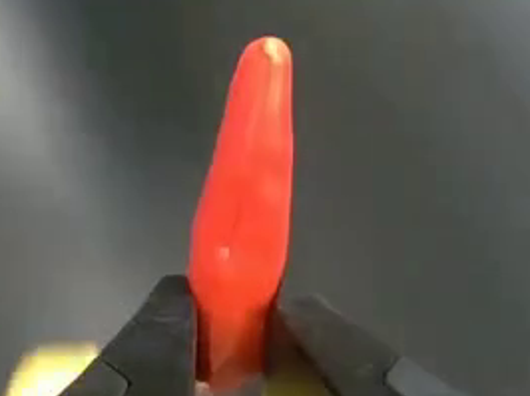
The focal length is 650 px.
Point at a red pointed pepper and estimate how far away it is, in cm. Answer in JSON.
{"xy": [246, 201], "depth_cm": 8.8}
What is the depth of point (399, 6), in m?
0.23
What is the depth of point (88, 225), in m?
0.22
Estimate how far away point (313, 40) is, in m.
0.23
